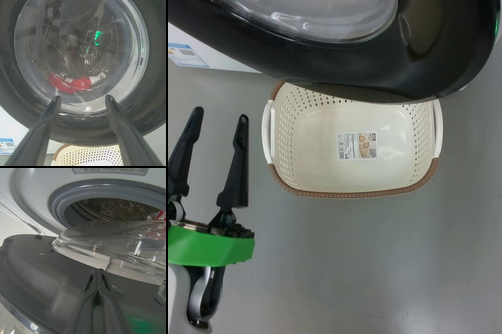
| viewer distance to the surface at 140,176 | 12.0 centimeters. |
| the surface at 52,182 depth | 17.6 centimeters. |
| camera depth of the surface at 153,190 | 12.9 centimeters. |
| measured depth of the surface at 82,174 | 14.3 centimeters. |
